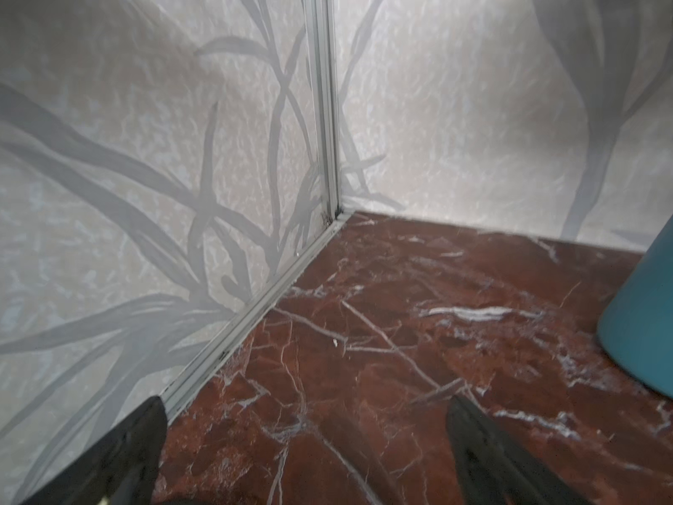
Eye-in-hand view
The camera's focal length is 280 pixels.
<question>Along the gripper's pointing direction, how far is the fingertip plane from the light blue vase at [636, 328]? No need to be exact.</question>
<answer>~12 cm</answer>
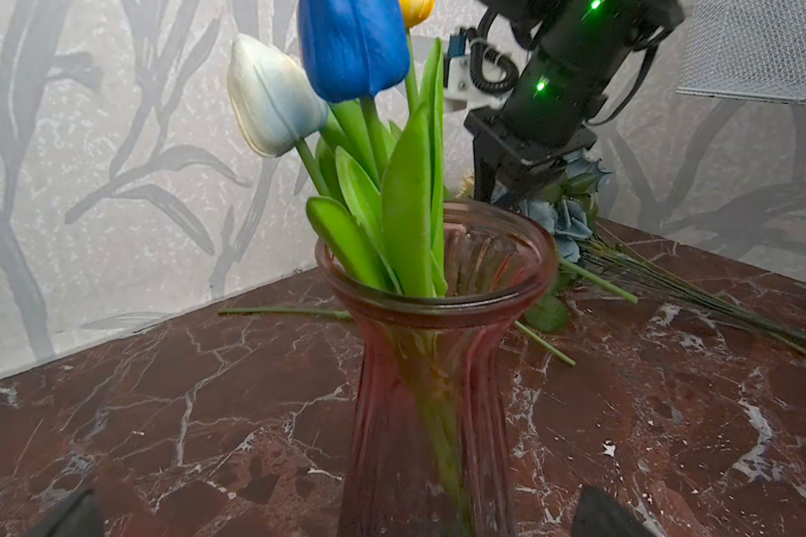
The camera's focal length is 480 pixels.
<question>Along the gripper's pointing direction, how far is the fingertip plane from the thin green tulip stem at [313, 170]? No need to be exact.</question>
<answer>~13 cm</answer>
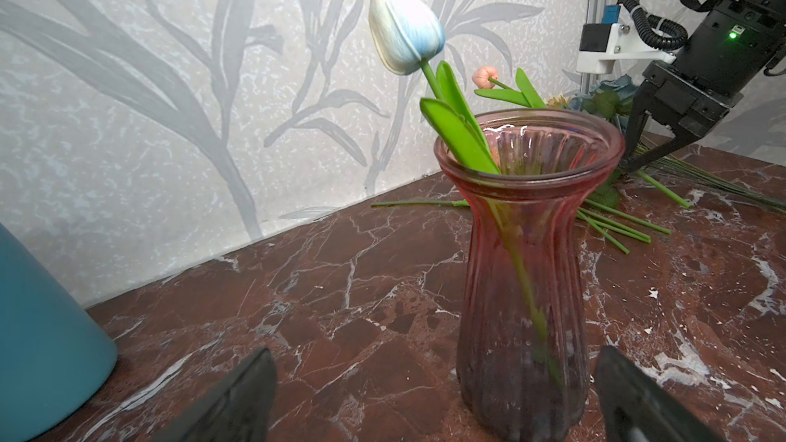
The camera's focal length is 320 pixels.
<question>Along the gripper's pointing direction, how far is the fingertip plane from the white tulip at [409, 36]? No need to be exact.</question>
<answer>~11 cm</answer>
